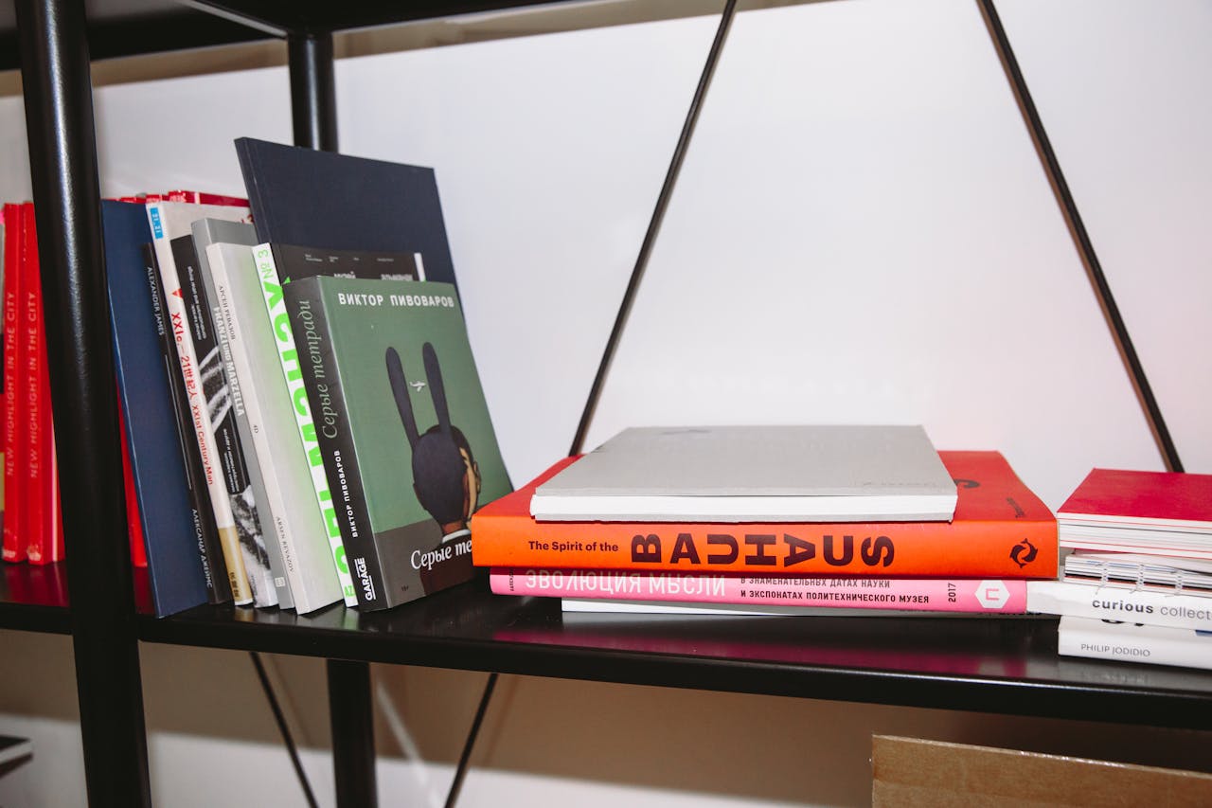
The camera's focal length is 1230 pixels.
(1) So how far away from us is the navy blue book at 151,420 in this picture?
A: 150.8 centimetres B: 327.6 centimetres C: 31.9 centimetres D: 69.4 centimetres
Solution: D
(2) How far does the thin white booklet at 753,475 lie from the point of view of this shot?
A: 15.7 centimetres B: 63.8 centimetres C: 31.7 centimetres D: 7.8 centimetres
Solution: B
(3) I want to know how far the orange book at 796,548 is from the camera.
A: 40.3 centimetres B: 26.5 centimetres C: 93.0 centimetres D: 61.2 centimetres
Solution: D
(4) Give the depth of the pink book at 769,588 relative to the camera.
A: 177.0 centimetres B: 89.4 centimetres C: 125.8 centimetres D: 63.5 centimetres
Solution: D
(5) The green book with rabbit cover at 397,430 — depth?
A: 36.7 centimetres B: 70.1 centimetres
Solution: B
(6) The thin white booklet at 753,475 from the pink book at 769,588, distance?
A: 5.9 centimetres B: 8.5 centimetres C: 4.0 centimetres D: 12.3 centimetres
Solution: A
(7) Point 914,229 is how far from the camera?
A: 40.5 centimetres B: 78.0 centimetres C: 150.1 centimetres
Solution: B
